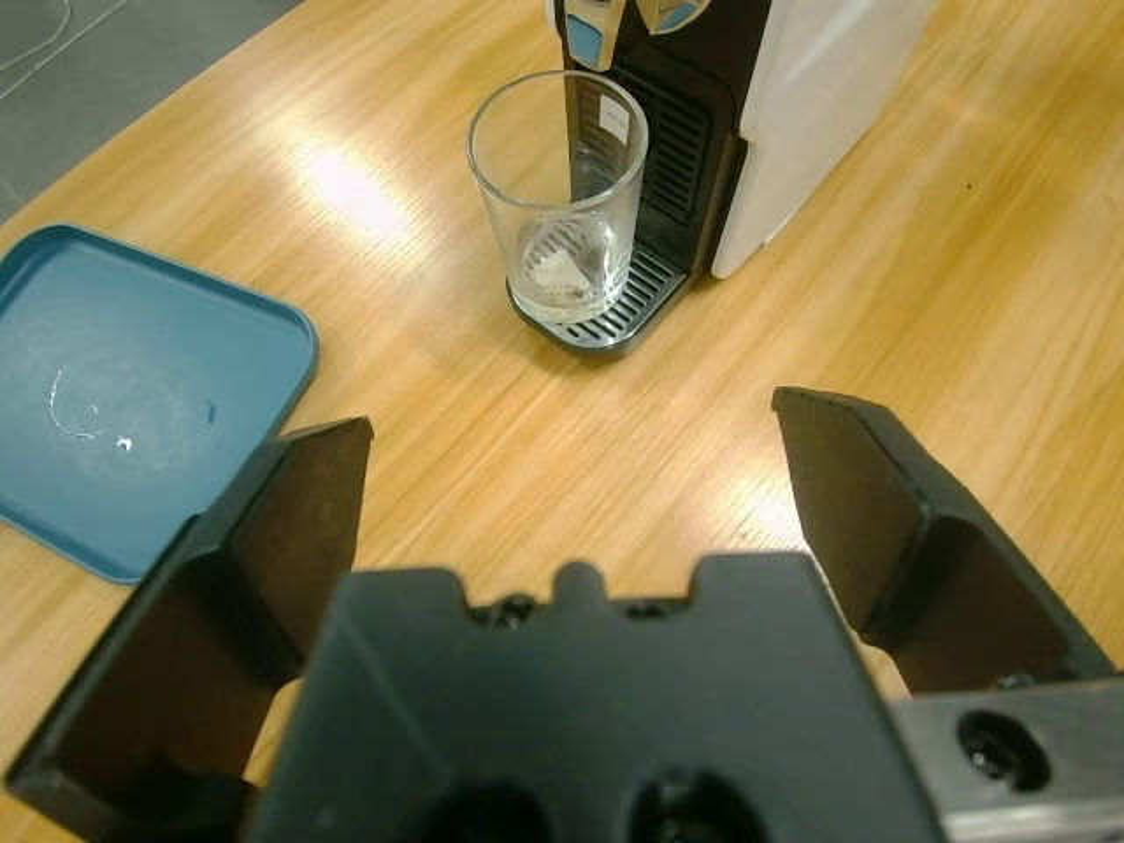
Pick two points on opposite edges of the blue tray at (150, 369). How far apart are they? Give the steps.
Actual size ≈ 17.8 cm
Opposite edges: (67, 555), (176, 264)
Size in the image = √((176 − 67)² + (555 − 264)²) = 311 px
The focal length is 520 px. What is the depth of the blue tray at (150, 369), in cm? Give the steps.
Distance = focal length × actual size / size in the image = 520 × 17.8 / 311 = 29.8 cm
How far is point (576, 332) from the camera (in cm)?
27.4
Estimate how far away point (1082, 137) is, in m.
0.34
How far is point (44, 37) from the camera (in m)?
1.61
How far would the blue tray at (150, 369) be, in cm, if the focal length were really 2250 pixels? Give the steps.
Distance = focal length × actual size / size in the image = 2250 × 17.8 / 311 = 128.8 cm
